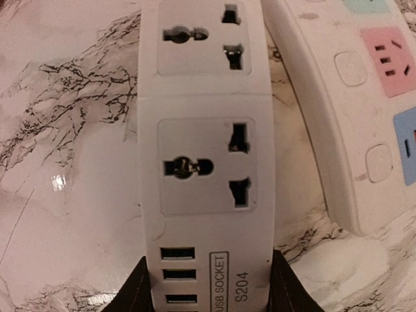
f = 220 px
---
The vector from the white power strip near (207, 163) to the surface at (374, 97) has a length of 0.078 m.
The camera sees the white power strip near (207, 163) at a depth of 0.072 m.
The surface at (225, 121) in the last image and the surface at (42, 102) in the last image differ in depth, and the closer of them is the surface at (225, 121) in the last image.
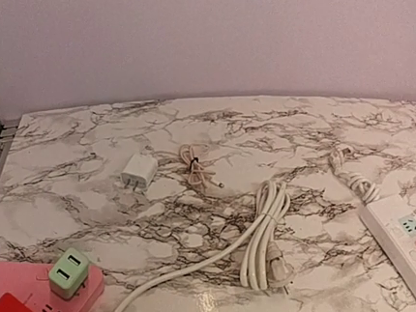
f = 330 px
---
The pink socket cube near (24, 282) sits 0.287 m from the camera.
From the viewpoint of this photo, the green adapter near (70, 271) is 0.270 m away.
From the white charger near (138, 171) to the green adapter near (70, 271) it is 0.202 m.
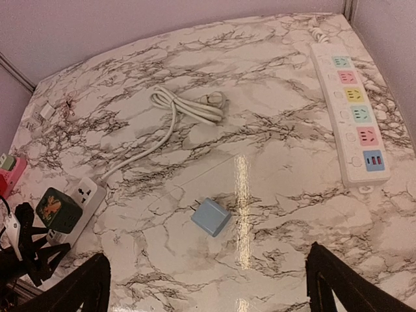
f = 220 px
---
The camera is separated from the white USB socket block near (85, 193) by 0.384 m.
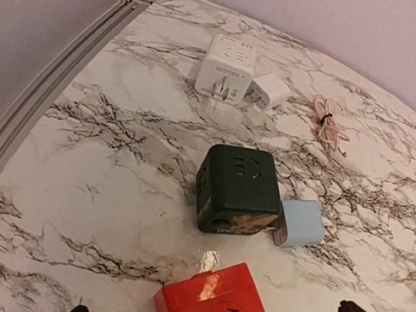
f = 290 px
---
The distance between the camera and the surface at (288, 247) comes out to 0.258 m.
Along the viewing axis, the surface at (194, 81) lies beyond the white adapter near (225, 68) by 0.049 m.
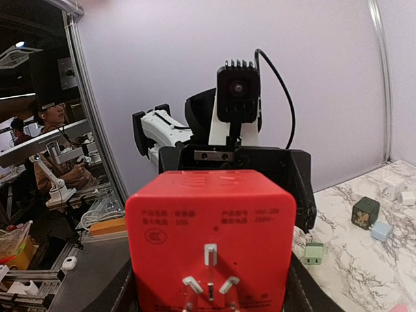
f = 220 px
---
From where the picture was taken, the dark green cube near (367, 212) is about 0.418 m away.
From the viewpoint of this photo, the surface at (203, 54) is 0.591 m away.
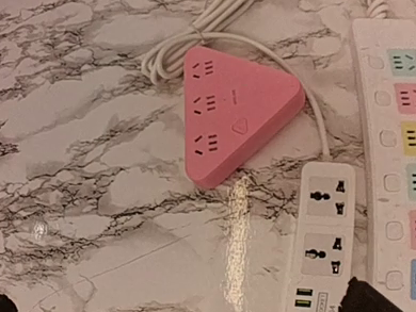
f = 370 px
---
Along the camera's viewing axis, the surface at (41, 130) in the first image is 0.115 m out.
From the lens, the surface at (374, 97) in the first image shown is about 0.076 m away.
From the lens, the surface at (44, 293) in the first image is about 0.118 m away.
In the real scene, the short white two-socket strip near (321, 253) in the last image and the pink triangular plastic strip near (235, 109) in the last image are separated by 0.149 m, point to point.
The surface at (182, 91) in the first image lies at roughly 0.072 m from the camera.
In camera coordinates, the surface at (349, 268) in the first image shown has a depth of 0.106 m.
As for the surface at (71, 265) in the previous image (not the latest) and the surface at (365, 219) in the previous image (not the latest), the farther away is the surface at (71, 265) in the previous image (not the latest).
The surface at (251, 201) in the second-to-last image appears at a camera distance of 0.072 m.
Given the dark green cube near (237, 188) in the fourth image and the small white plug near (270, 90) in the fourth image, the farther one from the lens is the small white plug.
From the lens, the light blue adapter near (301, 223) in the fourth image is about 0.245 m away.
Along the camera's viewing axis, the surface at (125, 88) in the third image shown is 0.519 m out.
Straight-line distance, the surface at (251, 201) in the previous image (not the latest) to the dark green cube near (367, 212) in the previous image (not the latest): 0.521 m.
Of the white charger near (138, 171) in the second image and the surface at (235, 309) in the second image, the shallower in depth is the surface at (235, 309) in the second image.
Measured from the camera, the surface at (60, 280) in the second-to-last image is 0.487 m away.
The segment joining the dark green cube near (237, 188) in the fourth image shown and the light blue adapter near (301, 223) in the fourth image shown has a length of 0.080 m.
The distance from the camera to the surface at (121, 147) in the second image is 0.527 m.
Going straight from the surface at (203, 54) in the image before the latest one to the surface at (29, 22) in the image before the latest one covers 3.221 m.
